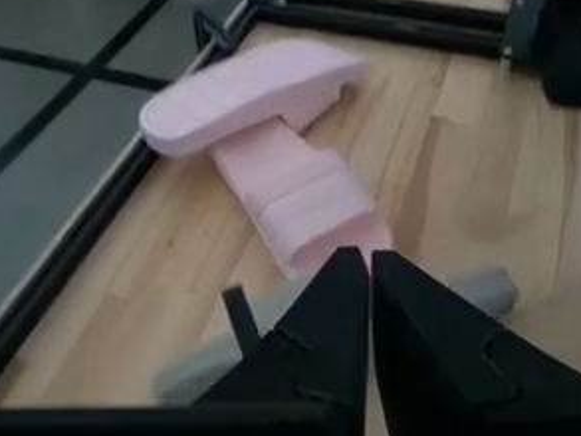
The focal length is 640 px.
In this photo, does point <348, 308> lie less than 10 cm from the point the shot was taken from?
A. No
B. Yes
B

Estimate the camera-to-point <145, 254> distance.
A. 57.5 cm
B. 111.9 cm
A

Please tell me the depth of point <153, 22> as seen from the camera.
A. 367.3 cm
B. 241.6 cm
B

